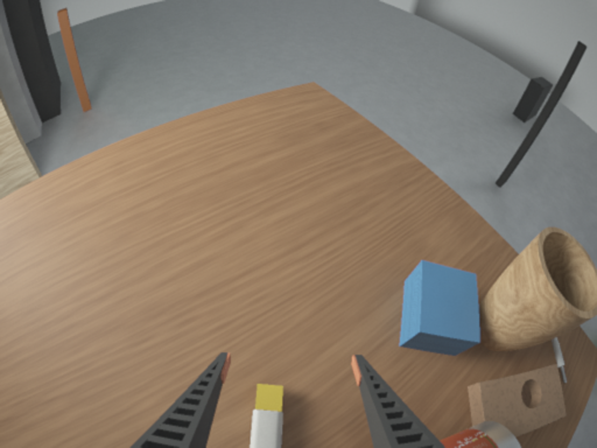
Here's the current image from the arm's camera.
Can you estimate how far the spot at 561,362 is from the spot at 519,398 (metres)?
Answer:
0.082
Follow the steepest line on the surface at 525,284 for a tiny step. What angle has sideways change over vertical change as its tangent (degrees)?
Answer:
2
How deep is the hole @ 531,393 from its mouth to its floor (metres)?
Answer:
0.013
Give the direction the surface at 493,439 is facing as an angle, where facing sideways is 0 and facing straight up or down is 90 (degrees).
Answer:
47
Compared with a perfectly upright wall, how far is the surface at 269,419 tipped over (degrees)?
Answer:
90
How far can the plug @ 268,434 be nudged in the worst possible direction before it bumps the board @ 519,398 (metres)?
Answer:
0.143
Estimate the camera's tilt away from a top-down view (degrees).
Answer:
38
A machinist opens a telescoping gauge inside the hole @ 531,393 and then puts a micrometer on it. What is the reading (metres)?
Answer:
0.026
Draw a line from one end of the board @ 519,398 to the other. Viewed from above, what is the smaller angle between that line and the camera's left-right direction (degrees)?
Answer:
1
